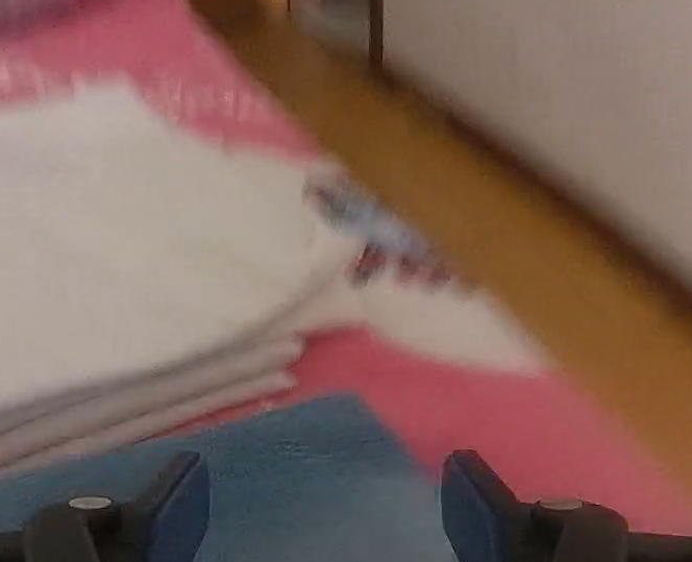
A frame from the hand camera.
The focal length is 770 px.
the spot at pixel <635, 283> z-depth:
127.6 centimeters
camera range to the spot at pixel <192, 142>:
40.1 centimeters
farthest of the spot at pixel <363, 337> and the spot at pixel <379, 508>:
the spot at pixel <363, 337>
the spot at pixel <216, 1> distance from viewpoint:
238.2 centimeters
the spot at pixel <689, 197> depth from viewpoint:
112.0 centimeters
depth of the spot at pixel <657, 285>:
125.0 centimeters
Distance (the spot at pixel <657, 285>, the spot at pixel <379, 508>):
115.9 centimeters
